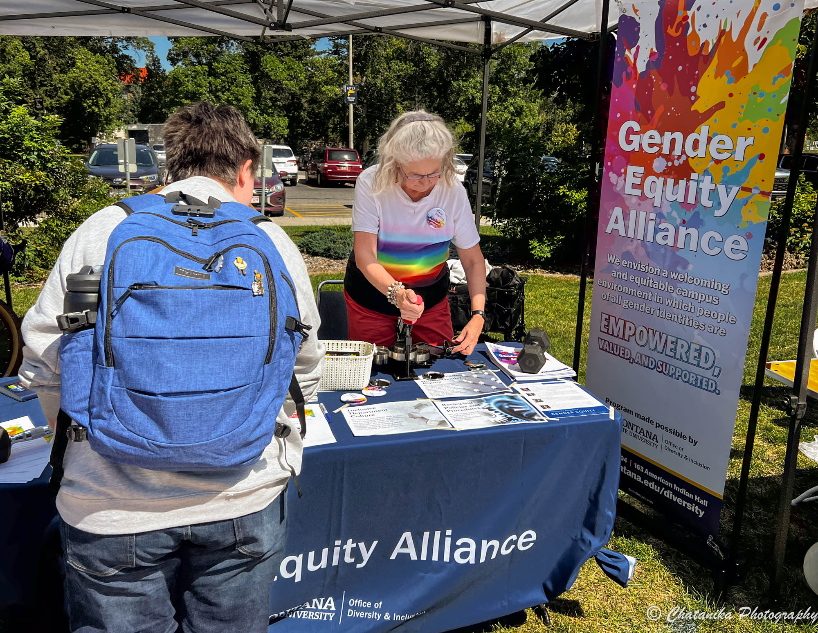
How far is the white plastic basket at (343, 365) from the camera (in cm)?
207.6
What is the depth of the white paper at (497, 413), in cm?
198.9
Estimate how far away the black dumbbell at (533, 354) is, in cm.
230.5
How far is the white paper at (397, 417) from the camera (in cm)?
190.1
